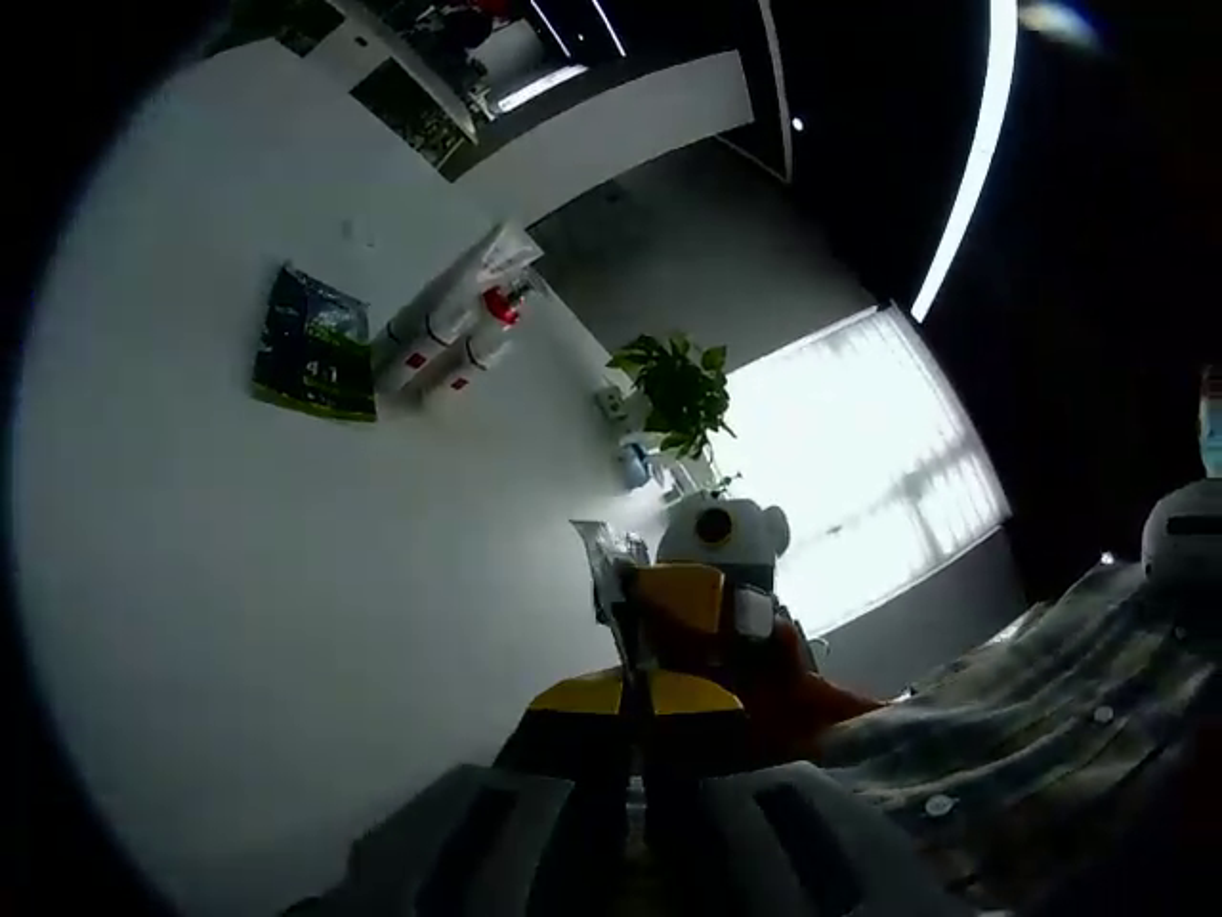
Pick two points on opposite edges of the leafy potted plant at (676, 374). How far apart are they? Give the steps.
Physical size ≈ 31.4 cm
Opposite edges: (657, 338), (708, 434)
Size in pixels = √((708 - 657)² + (434 - 338)²) = 109 px
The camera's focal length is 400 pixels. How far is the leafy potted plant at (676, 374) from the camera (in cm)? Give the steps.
Distance = focal length × physical size / size in pixels = 400 × 31.4 / 109 = 115.2 cm
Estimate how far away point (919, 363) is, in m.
2.114
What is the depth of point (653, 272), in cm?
267.8
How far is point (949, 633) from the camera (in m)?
1.854
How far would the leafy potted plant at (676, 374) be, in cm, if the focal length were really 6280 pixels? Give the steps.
Distance = focal length × physical size / size in pixels = 6280 × 31.4 / 109 = 1809.1 cm
